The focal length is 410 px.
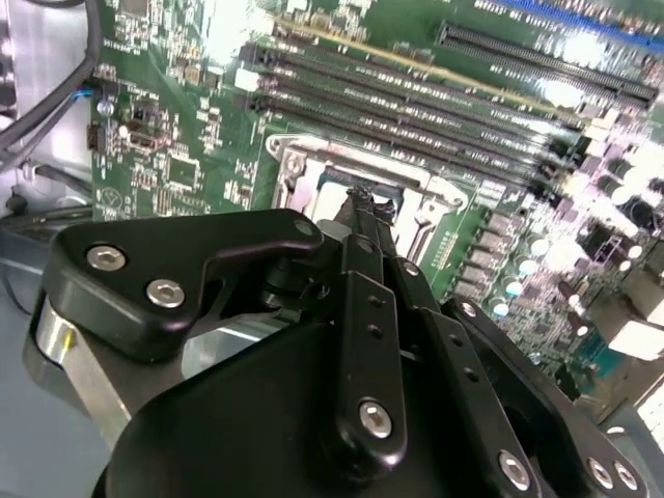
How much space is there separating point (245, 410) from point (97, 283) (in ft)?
0.10

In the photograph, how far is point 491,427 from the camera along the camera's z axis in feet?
0.23

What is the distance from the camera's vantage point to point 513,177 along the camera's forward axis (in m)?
0.19

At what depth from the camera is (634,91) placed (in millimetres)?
163

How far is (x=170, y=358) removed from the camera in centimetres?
7.3

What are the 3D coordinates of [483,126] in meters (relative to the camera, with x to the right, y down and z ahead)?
(0.068, -0.054, 0.182)

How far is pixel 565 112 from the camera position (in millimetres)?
174

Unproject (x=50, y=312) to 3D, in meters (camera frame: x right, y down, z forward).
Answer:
(-0.049, 0.012, 0.072)

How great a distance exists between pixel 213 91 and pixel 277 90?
0.107ft

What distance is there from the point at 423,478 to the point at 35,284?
0.26m

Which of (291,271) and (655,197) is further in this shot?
(655,197)

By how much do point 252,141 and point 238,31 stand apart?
0.160ft

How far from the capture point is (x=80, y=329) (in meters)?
0.07

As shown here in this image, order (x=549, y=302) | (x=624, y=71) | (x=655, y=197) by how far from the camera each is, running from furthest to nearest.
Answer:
(x=549, y=302)
(x=655, y=197)
(x=624, y=71)

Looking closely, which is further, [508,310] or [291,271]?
[508,310]

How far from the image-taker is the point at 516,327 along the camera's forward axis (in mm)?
234

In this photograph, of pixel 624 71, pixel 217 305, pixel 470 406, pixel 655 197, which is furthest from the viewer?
pixel 655 197

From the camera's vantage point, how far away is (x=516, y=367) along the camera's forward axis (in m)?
0.10

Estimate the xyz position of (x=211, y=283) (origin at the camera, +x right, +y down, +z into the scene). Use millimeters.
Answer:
(-27, 8, 93)

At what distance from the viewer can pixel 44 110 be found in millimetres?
169

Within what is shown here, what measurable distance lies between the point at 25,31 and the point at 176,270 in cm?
21.3

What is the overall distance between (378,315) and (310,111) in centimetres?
12.9
